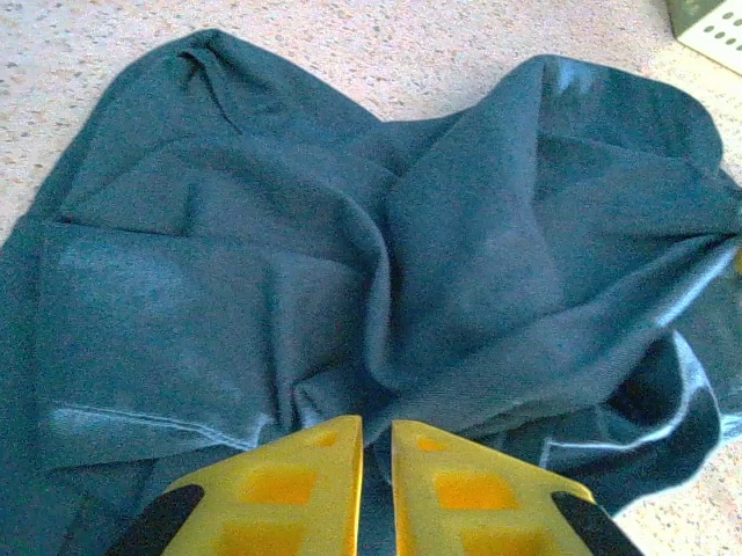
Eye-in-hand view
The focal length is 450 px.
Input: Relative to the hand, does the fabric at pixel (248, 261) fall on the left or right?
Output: left
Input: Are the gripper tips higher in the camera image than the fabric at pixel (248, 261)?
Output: no
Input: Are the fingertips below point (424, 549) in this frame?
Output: no
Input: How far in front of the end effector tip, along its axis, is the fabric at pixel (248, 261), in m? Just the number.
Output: 0.089
